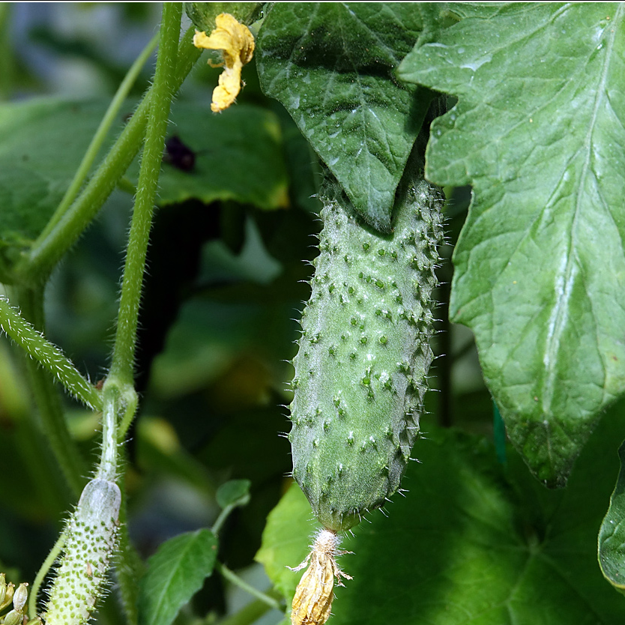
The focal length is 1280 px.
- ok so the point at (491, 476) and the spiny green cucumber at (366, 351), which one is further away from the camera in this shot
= point at (491, 476)
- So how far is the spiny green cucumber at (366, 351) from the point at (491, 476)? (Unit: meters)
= 0.130
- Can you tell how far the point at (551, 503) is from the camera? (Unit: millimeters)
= 419
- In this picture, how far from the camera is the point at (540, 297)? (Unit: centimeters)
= 28.8
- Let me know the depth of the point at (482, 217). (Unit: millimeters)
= 296
